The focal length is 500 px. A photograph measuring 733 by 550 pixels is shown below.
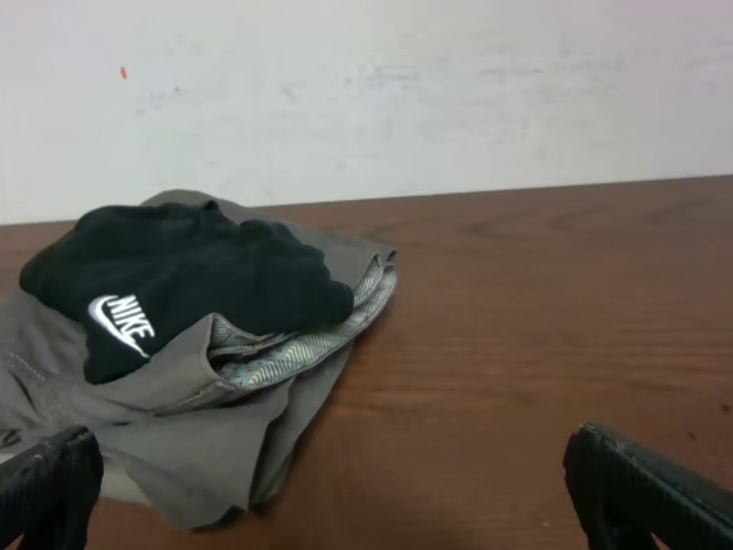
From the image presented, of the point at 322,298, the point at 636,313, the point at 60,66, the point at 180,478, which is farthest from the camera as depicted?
the point at 60,66

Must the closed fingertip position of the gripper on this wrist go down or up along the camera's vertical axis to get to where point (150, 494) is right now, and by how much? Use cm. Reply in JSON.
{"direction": "down", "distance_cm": 6.7}

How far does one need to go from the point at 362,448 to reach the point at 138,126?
453mm

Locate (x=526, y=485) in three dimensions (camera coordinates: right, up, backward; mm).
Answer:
(88, -117, -280)

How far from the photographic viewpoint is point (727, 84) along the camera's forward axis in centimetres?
60.0

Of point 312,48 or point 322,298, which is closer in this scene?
point 322,298

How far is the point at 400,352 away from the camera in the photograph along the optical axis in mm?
378

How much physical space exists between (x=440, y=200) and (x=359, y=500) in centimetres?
41.7

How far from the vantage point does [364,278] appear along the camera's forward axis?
14.31 inches

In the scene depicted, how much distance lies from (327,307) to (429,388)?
0.340 ft

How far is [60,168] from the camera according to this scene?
22.29 inches

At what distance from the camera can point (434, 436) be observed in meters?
0.310

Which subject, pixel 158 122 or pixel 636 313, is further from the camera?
pixel 158 122

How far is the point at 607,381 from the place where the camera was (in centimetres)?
34.8

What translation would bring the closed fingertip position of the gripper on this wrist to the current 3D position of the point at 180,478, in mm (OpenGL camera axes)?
(-77, -59, -124)

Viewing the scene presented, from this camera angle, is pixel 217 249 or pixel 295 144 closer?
pixel 217 249

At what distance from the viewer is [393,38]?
0.534 m

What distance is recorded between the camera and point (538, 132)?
0.605m

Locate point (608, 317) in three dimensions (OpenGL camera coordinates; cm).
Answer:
(19.3, -3.4, -40.9)

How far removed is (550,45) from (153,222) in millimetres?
463

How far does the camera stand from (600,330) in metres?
0.394

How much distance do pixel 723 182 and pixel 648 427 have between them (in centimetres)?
47.0

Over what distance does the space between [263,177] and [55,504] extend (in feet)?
1.800

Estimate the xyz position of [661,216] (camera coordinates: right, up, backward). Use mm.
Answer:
(324, 65, -563)

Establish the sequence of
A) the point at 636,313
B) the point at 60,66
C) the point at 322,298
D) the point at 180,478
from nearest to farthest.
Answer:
the point at 180,478 < the point at 322,298 < the point at 636,313 < the point at 60,66

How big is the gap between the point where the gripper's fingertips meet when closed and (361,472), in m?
0.209

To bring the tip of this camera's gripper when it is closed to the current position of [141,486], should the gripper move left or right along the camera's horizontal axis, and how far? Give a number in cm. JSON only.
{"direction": "left", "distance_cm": 9.6}
